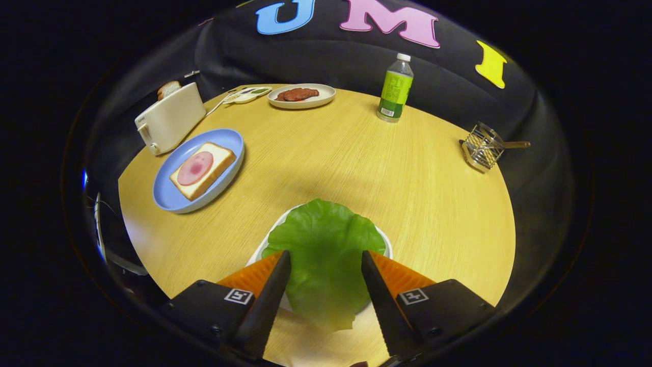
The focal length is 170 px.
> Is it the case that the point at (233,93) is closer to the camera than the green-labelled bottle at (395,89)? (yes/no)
no
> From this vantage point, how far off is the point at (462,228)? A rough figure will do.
approx. 19cm
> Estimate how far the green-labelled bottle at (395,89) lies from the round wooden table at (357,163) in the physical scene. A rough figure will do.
approx. 23cm
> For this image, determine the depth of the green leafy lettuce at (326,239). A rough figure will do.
approx. 16cm
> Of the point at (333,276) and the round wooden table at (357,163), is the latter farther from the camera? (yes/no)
yes
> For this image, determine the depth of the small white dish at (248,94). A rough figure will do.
approx. 45cm
